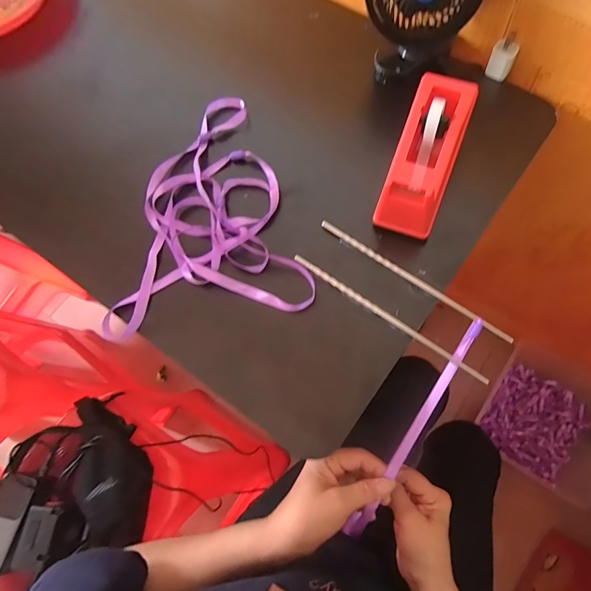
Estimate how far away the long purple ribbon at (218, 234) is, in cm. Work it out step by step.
Opposite edges: (239, 98), (106, 337)
Actual span ≈ 29.4 cm
Span in the image = √((239 − 106)² + (337 − 98)²) = 274 px
Focal length ≈ 380 px
Distance = focal length × actual span / span in the image = 380 × 29.4 / 274 = 40.8 cm
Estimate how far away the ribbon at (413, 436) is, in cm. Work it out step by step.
Opposite edges: (482, 325), (349, 536)
Actual span ≈ 24.5 cm
Span in the image = √((482 − 349)² + (536 − 325)²) = 249 px
Distance = focal length × actual span / span in the image = 380 × 24.5 / 249 = 37.4 cm
